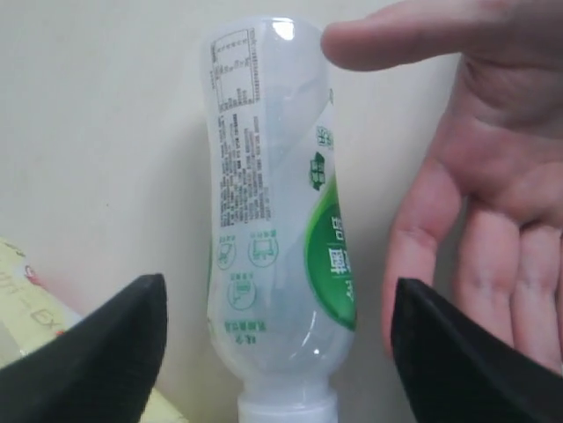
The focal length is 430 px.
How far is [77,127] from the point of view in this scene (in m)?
0.257

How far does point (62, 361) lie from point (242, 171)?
0.109 m

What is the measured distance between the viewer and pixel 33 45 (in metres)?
0.272

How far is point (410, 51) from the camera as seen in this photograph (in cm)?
14.0

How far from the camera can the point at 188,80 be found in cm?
25.4

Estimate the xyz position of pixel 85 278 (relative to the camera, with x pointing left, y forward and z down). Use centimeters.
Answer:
(10.6, 23.7, 4.7)

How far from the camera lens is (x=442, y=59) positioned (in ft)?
0.779

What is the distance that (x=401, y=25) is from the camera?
0.136 meters

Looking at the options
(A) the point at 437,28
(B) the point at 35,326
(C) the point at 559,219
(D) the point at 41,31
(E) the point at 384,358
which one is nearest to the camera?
(A) the point at 437,28

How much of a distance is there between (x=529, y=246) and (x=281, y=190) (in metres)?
0.095

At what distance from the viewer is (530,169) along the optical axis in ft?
0.509

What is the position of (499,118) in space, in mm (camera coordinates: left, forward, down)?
(-76, 152, -26)

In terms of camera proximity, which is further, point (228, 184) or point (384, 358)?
point (384, 358)

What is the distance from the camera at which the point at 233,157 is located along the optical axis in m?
0.178

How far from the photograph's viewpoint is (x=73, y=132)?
25.6 cm

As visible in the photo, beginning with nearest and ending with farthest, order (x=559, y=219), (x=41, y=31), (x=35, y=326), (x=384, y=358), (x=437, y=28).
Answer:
(x=437, y=28), (x=559, y=219), (x=35, y=326), (x=384, y=358), (x=41, y=31)

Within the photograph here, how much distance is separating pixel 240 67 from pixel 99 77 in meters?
0.123

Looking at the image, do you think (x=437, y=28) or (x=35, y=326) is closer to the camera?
(x=437, y=28)

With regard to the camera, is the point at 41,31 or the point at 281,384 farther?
the point at 41,31

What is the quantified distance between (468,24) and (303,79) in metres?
0.070

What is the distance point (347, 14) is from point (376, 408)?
0.683ft

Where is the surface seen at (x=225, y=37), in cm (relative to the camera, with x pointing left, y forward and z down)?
(2.3, 18.4, -6.5)

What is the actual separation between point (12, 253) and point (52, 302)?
33 millimetres
